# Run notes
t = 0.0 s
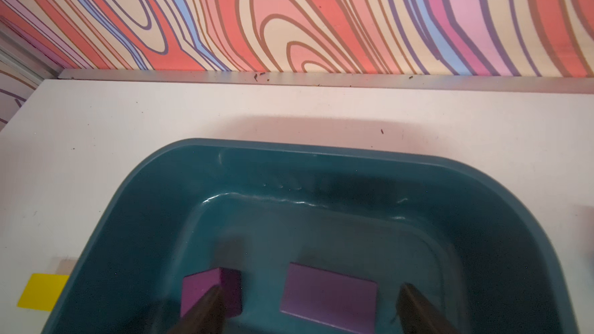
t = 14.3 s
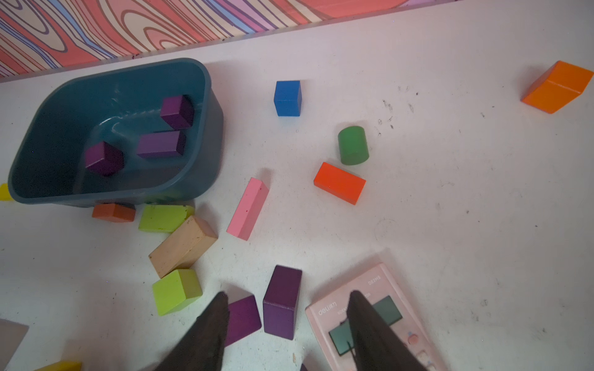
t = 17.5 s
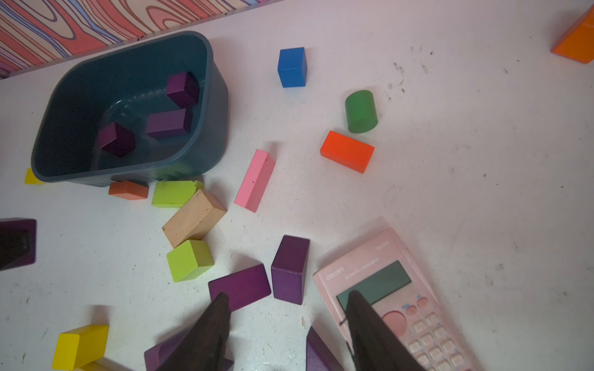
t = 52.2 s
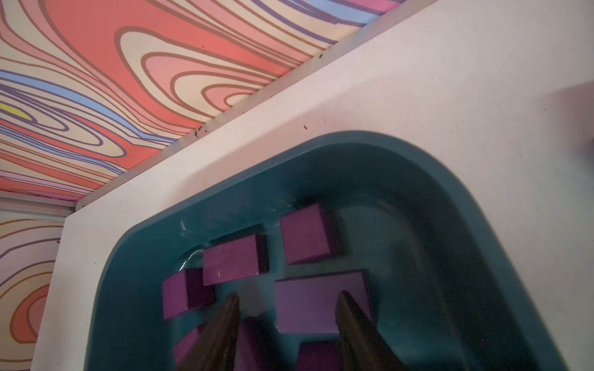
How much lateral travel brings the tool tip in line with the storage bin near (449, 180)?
0.054m to the right, more or less.
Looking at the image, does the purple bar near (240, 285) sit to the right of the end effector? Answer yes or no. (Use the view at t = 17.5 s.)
No
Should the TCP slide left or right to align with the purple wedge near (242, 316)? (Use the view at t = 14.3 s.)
Should be left.
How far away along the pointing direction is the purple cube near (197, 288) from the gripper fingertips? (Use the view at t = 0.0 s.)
I'd say 0.039m.
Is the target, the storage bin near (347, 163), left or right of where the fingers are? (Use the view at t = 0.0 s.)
For the storage bin near (347, 163), it's right.
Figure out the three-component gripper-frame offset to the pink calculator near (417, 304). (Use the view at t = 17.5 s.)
Looks like 0.106m to the right, 0.070m down and 0.050m forward.
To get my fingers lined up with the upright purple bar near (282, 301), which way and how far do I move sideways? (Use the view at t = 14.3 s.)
Roughly 0.005m to the left.
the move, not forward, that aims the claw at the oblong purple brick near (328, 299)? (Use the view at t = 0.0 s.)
Move the gripper 0.011m to the right and 0.047m down.
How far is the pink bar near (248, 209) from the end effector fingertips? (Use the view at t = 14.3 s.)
About 0.133m.
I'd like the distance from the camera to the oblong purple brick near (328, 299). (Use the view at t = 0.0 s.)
Maybe 0.146m.
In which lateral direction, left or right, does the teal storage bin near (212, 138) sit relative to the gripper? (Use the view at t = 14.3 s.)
Should be left.
